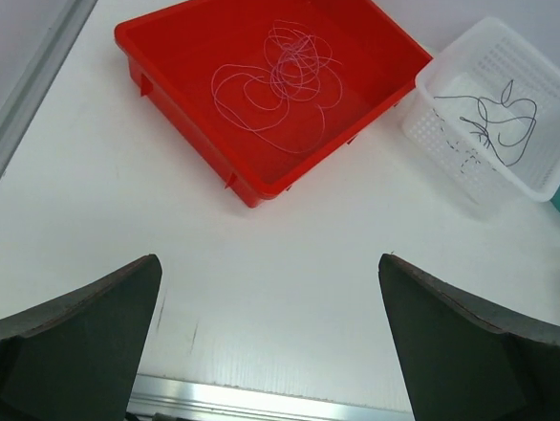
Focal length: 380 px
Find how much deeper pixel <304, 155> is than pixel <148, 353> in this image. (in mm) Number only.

168

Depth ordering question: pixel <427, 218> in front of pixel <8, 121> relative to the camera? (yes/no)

no

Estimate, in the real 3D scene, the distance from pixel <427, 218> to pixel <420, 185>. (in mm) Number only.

61

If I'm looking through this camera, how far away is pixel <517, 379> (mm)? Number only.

64

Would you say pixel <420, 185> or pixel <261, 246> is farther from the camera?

pixel <420, 185>

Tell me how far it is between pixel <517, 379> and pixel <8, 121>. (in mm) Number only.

590

